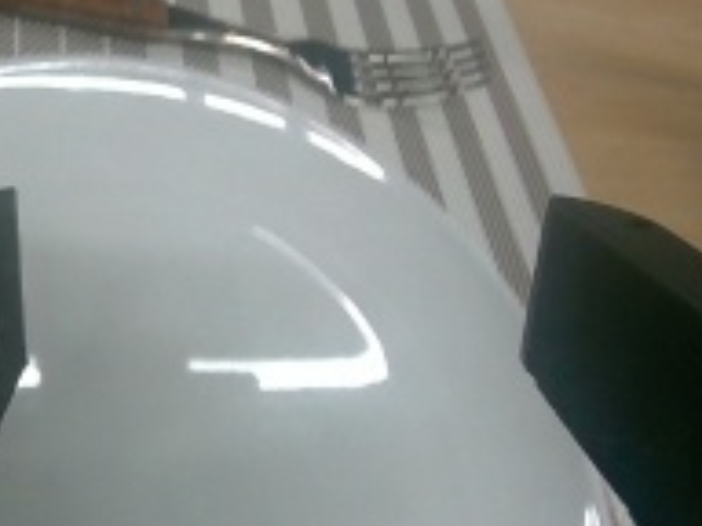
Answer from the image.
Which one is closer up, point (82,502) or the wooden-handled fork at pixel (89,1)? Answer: Point (82,502) sits closer.
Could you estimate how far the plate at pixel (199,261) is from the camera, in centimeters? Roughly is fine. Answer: The depth is 19 cm.
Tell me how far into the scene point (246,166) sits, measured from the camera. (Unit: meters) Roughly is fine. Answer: It's about 0.21 m away.
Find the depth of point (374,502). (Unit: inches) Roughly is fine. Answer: Estimated at 7 in.
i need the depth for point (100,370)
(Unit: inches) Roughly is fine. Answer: Close to 7 in.
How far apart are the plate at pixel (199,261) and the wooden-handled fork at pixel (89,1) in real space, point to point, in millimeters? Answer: That's roughly 82 mm.
